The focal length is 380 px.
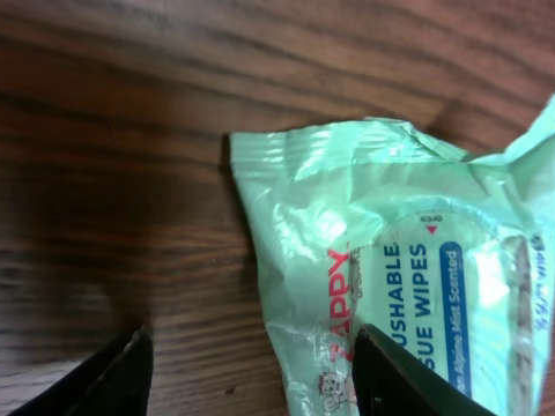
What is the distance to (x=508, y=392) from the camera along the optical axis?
116 mm

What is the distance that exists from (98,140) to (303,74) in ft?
0.174

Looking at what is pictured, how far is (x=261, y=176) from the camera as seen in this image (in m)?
0.097

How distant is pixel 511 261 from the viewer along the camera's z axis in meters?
0.113

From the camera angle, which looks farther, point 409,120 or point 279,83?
point 409,120

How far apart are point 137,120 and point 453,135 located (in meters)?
0.100

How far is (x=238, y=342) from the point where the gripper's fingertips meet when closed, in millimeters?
22

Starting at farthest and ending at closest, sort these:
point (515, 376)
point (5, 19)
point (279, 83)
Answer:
point (515, 376) → point (279, 83) → point (5, 19)

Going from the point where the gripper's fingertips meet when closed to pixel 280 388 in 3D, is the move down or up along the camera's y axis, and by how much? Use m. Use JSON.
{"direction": "down", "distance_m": 0.028}

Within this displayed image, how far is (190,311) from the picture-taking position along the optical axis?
4.10 inches

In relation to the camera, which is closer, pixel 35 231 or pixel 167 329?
pixel 35 231

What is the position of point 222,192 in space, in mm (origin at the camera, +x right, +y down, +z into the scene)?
(-14, -4, 97)

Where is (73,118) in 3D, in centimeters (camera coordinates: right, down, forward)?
(-4.4, -1.9, 7.7)

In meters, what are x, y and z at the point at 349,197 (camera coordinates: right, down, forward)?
(0.019, -0.003, 0.102)

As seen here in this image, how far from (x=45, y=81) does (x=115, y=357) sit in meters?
0.057

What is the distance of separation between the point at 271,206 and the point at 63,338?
2.45 inches

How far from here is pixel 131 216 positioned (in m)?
0.089

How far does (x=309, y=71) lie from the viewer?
0.320 ft

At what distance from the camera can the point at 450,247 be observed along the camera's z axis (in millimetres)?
104

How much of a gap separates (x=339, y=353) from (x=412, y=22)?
9.4cm

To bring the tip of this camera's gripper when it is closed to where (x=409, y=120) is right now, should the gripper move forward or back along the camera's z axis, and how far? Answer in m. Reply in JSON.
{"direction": "forward", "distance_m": 0.022}

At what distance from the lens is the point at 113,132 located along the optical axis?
0.267 feet

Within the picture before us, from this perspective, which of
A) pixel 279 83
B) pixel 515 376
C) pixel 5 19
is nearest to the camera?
pixel 5 19

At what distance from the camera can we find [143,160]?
86 mm

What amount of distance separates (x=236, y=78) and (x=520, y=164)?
0.289 ft

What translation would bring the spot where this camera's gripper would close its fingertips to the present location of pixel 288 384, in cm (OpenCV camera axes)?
(1.0, 1.6, 1.2)

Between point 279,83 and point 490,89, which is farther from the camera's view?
point 490,89
